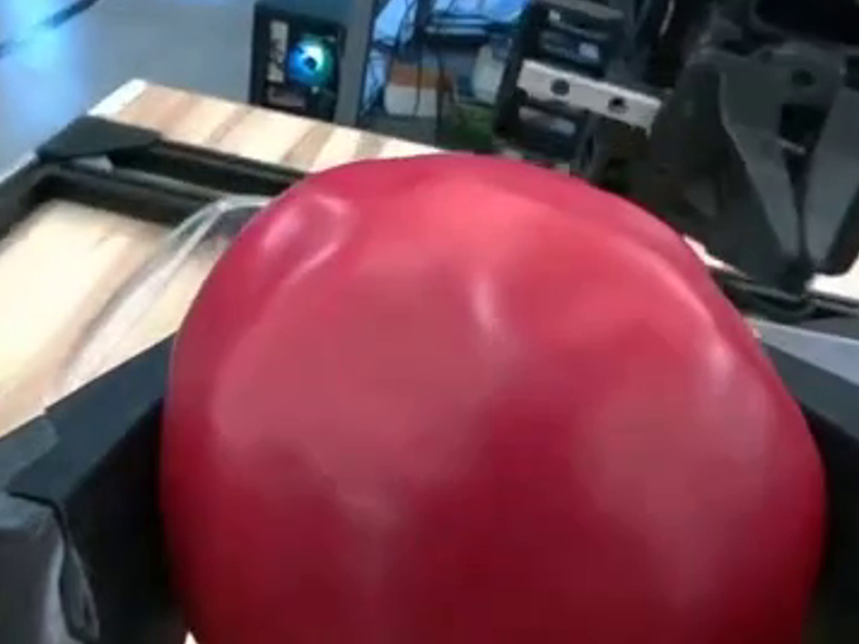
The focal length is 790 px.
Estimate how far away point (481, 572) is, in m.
0.061
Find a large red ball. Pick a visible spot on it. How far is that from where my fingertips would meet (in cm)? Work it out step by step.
Where the fingertips would meet: pixel (456, 357), depth ≈ 11.0 cm
Large red ball: pixel (491, 461), depth ≈ 6.2 cm
Forward = object depth - fingertip depth = 6.2 - 11.0 = -4.8 cm
Right of the fingertips ≈ -0.2 cm
Down from the fingertips ≈ 0.0 cm
Straight-line distance = √(forward² + right² + down²) = √((-4.8)² + (-0.2)² + 0.0²) = 4.8 cm
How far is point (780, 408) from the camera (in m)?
0.070
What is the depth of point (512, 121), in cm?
28.4
